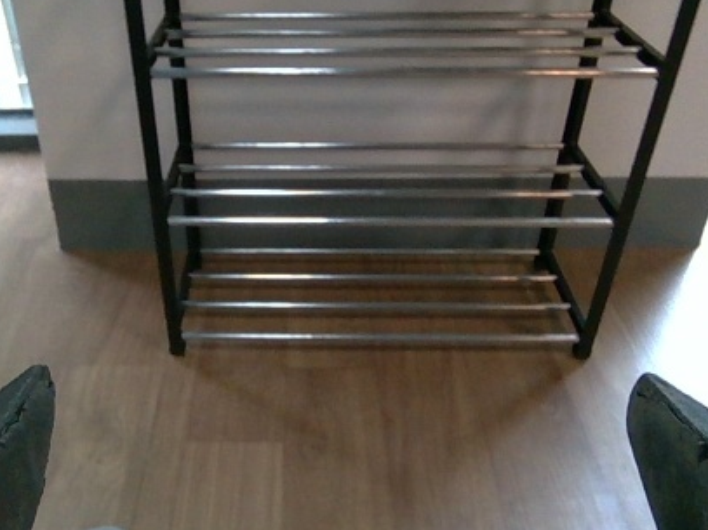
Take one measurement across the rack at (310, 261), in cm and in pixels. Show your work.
Actual size ≈ 48.7 cm
Edge pixels: (134, 84), (674, 84)
Size in the image = 674 - 134 = 540 px
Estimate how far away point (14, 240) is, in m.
1.043
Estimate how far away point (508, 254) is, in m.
0.950
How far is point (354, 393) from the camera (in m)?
0.776
